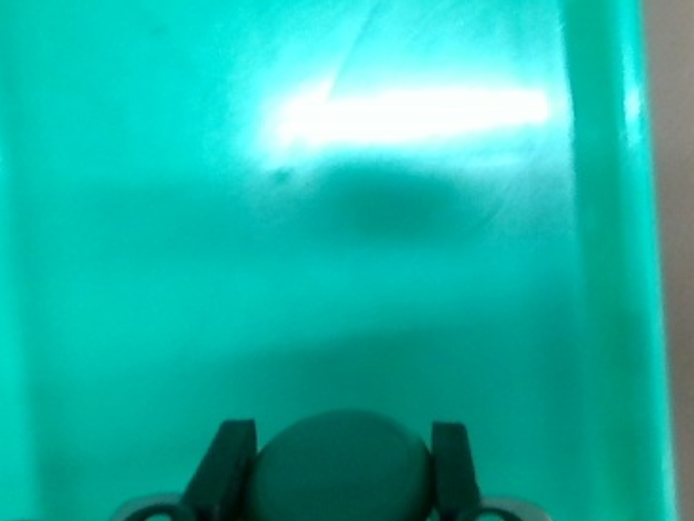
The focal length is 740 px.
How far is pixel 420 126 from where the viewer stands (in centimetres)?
26.0

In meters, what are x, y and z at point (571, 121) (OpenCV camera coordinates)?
(0.079, -0.049, 0.253)

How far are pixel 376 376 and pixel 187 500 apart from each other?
0.482 feet

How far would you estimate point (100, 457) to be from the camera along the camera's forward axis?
287 mm

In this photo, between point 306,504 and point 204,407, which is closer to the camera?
point 306,504

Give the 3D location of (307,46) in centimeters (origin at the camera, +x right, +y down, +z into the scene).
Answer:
(-1.4, -7.6, 25.9)

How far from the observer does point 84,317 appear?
0.280 metres

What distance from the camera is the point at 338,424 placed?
15.4 cm

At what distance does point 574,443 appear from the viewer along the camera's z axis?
27.0 centimetres

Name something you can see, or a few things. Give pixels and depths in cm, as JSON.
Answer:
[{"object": "green button", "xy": [336, 489], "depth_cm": 13.8}]

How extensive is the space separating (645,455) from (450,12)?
0.547 ft

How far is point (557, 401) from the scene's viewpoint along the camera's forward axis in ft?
0.880

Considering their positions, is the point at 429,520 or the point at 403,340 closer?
the point at 429,520

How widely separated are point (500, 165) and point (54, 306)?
0.171 meters

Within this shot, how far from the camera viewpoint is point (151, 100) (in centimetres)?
26.7

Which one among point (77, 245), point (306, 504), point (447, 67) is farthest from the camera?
point (77, 245)

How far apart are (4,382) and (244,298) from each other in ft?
0.307

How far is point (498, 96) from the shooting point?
25.5 cm
